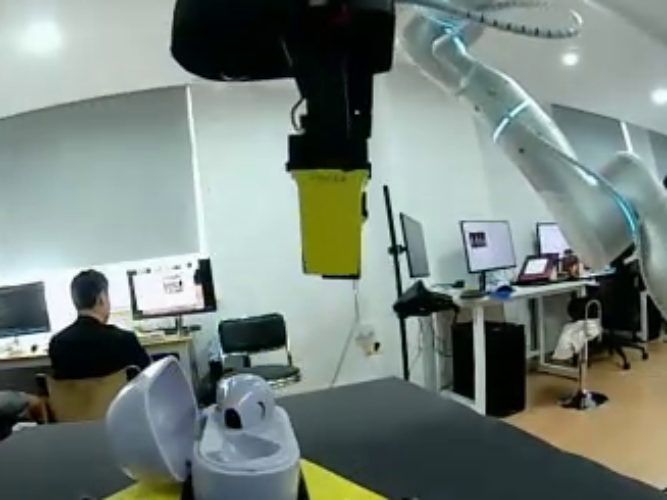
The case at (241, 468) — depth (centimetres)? approx. 8.3 centimetres
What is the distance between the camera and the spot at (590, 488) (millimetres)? approx. 268 millimetres
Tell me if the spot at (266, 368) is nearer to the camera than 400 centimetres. yes
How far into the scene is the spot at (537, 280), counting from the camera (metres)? approx. 2.617 metres
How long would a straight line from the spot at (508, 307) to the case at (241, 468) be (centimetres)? approx. 346.1 centimetres
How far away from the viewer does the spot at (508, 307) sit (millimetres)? approx. 3213 millimetres
